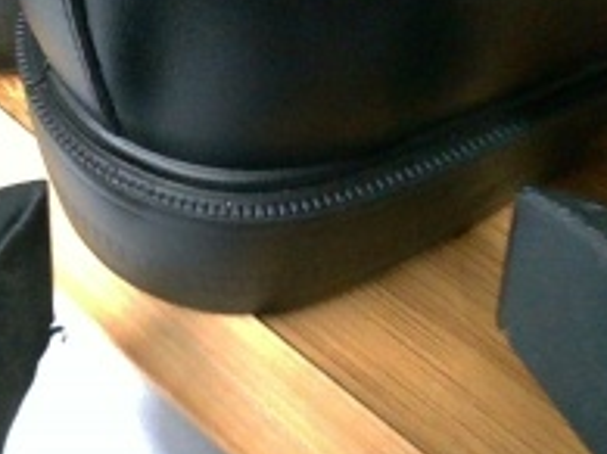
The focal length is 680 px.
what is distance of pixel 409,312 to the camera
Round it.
13 centimetres
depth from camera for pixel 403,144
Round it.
11 centimetres
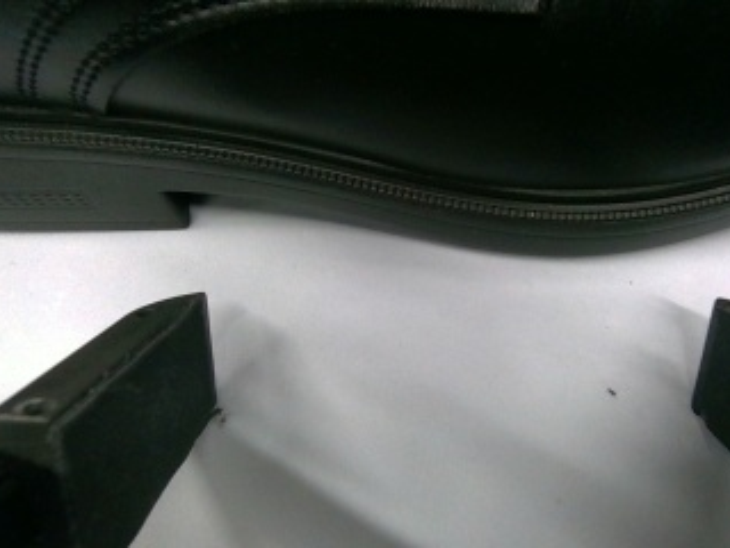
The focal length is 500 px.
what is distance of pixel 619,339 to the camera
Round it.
11 centimetres
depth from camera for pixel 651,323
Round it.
11 centimetres
